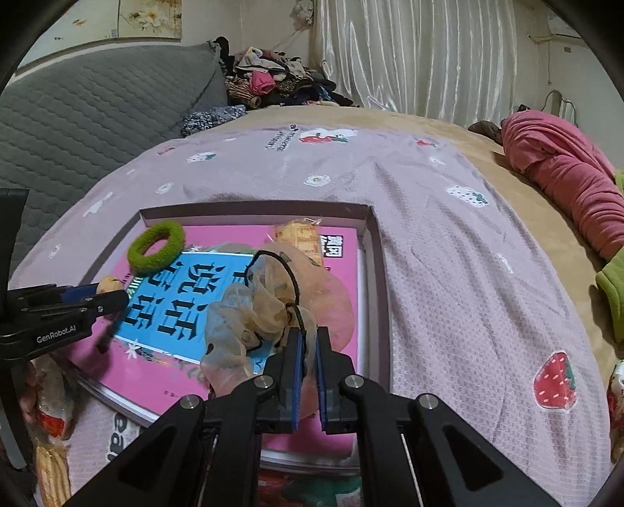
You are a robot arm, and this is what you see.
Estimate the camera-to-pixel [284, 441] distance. 114mm
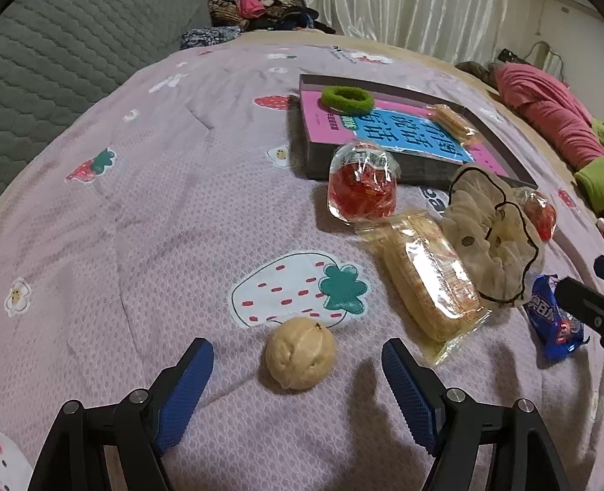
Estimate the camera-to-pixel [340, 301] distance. 146mm
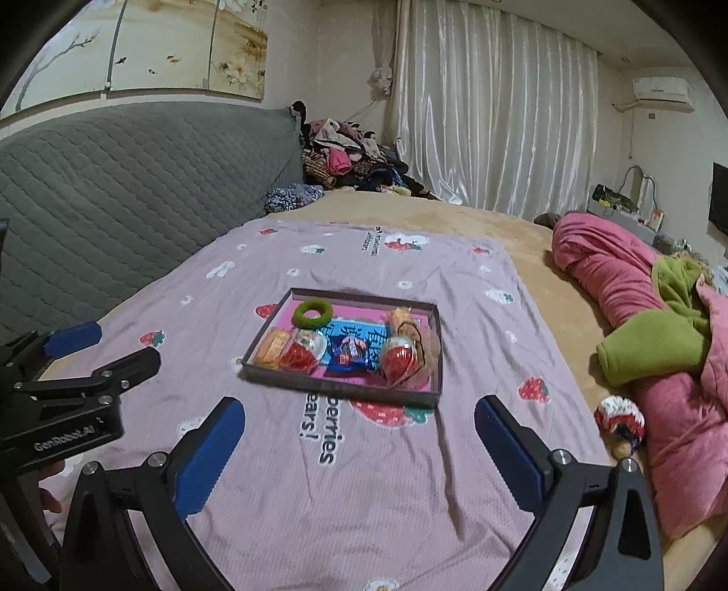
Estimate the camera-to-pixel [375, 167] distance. 1794mm
